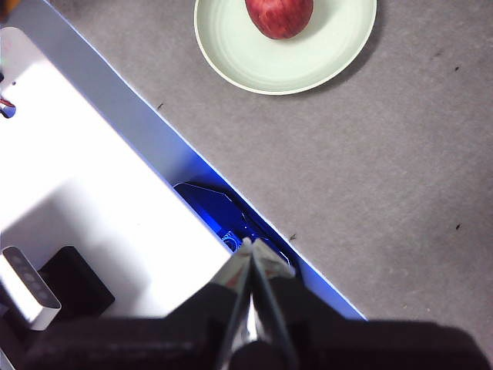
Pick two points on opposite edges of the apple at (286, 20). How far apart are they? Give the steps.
Real size ≈ 6.1 cm
Edges: (252, 20), (309, 20)
Apparent size = 309 - 252 = 57 px
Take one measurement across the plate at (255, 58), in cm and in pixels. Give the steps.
Real size ≈ 17.9 cm
Edges: (200, 47), (362, 47)
Apparent size = 362 - 200 = 162 px
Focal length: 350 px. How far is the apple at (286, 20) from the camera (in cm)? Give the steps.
Depth = focal length × real size / apparent size = 350 × 6.1 / 57 = 37.5 cm
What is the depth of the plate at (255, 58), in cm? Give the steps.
Depth = focal length × real size / apparent size = 350 × 17.9 / 162 = 38.7 cm
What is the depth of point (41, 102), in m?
0.442
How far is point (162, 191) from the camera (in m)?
0.399
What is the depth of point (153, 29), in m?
0.435
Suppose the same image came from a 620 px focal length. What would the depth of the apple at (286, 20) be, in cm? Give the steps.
Depth = focal length × real size / apparent size = 620 × 6.1 / 57 = 66.4 cm
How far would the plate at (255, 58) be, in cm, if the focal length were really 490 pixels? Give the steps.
Depth = focal length × real size / apparent size = 490 × 17.9 / 162 = 54.1 cm
